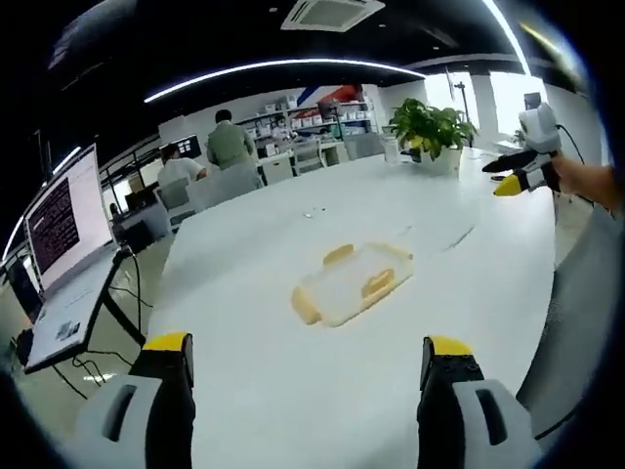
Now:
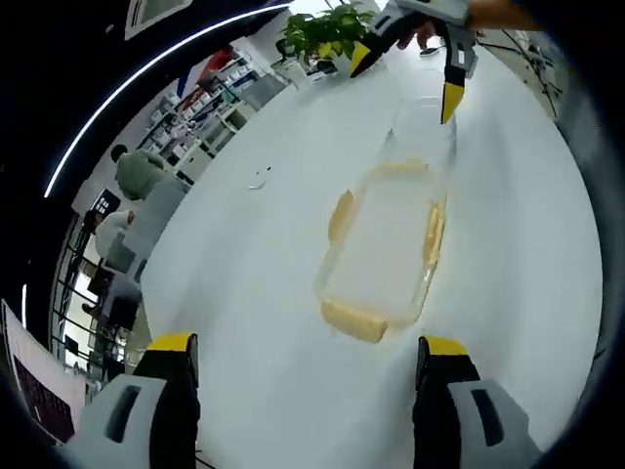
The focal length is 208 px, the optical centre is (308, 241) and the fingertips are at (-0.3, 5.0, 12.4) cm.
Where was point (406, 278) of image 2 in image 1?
[344, 301]
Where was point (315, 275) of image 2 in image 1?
[303, 277]
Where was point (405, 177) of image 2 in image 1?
[393, 255]
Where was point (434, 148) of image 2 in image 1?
[428, 249]
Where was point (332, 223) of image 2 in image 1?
[329, 256]
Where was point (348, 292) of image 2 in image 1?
[313, 294]
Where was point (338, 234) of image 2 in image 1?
[330, 264]
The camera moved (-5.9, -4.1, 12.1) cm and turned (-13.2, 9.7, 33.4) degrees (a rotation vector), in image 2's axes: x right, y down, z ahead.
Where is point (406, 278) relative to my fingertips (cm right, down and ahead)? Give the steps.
Same point in image 1: (344, 301)
Lens distortion: too large to triangulate
Depth by eye ≈ 17.0 cm
Right of the camera ≈ 8.8 cm
Down from the camera ≈ 3.3 cm
From the fingertips = (right, down, depth) - fingertips = (8.8, 3.3, 17.0) - (-0.3, 5.0, 12.4) = (9.1, -1.7, 4.6) cm
Between the fingers? no
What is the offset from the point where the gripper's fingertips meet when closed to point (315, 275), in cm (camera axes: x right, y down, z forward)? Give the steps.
Same point in image 1: (303, 277)
Lens distortion: small
With the camera's turn undone = (303, 277) rotated by (13.2, -9.7, -33.4) degrees = (277, 238)
Parallax in x = 277 - 315 = -38 px
Pixels from centre = 277 - 308 = -31 px
Depth = (focal length × move right - pixels from centre × move ahead) / parallax = (208 × (-5.9) - (-31) × 12.1) / (-38) = (-1227.2 - (-375.1)) / (-38) = -852.1 / (-38) = 22.4 cm
Right of the camera = (x - centre x) × depth / focal length = (315 - 308) × 22.4 / 208 = 0.8 cm
Down from the camera = (y - centre y) × depth / focal length = (275 - 241) × 22.4 / 208 = 3.7 cm
From the fingertips = (right, down, depth) - fingertips = (0.8, 3.7, 22.4) - (-0.3, 5.0, 12.4) = (1.1, -1.3, 10.0) cm
Between the fingers? no
